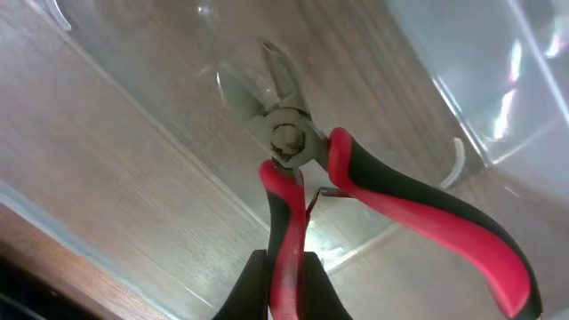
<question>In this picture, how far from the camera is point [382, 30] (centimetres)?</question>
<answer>approx. 17.6 centimetres</answer>
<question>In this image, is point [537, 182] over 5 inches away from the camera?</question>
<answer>yes</answer>
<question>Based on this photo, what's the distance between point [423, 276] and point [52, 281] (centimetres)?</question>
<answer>approx. 33.7 centimetres</answer>
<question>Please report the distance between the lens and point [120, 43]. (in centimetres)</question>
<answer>approx. 18.1 centimetres</answer>
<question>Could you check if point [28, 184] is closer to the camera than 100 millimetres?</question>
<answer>no</answer>
